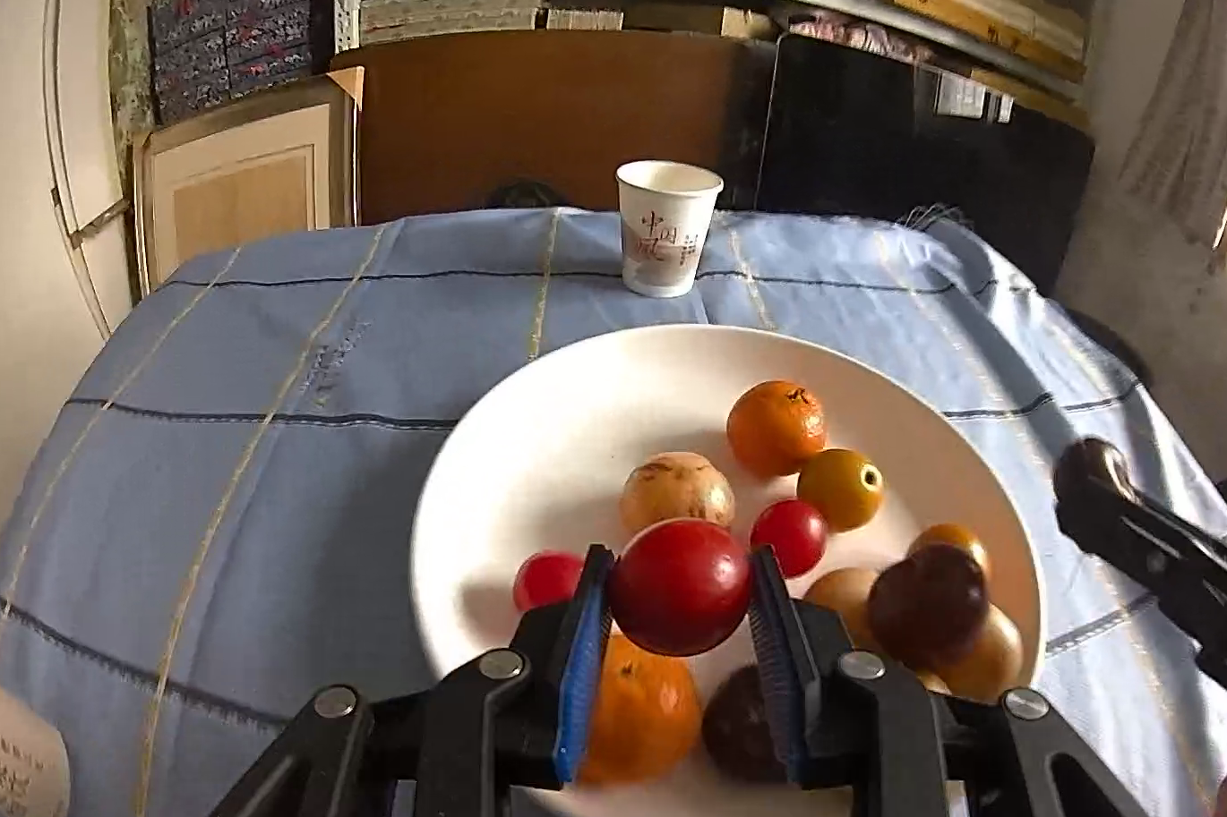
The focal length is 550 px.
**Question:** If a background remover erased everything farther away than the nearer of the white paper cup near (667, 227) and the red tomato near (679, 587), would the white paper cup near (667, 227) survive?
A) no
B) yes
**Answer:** A)

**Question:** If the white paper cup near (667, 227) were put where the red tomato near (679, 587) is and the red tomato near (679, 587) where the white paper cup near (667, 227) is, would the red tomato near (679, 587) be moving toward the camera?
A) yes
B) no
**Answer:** B)

